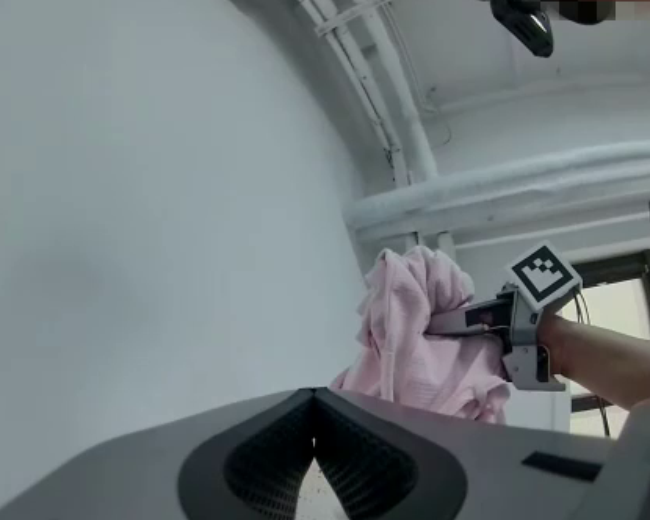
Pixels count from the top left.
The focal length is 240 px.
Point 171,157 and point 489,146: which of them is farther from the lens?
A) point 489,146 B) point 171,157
A
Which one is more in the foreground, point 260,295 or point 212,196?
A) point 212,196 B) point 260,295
A
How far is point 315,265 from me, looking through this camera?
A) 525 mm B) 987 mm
B
